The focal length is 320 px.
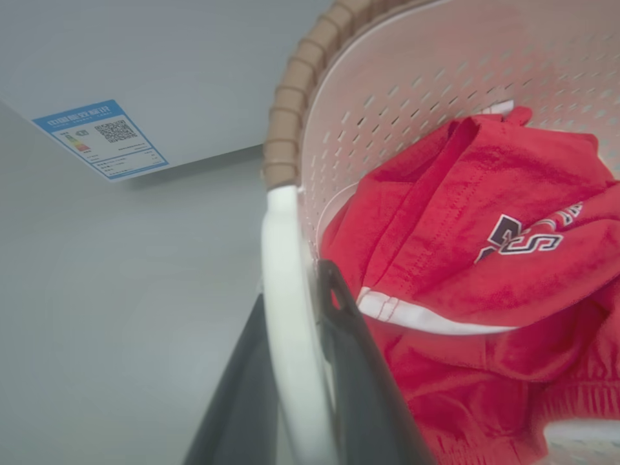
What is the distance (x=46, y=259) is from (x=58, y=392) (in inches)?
5.25

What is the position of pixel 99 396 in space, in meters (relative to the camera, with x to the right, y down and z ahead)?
(-0.202, 0.157, 0.288)

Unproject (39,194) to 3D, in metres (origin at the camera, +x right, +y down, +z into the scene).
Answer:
(-0.280, -0.039, 0.320)

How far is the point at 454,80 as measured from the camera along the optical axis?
16.1 cm

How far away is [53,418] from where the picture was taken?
0.281 m

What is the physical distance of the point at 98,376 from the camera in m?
0.292

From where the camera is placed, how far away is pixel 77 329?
30.3 cm

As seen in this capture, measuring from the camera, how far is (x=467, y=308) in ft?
0.533

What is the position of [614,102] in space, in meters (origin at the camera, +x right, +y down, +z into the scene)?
(0.183, -0.079, 0.182)

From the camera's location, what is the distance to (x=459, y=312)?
16.3cm

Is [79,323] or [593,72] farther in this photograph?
[79,323]

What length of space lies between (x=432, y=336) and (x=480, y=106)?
0.443 ft

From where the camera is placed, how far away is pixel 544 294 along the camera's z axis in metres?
0.157

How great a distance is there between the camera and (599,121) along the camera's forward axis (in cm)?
19.4

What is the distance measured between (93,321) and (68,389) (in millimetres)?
67

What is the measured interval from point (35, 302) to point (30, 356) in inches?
2.11

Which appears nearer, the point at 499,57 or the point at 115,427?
the point at 499,57

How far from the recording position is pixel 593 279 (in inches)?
5.99

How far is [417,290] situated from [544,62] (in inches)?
5.41

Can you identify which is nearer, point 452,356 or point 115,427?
point 452,356

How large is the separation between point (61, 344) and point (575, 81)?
461mm
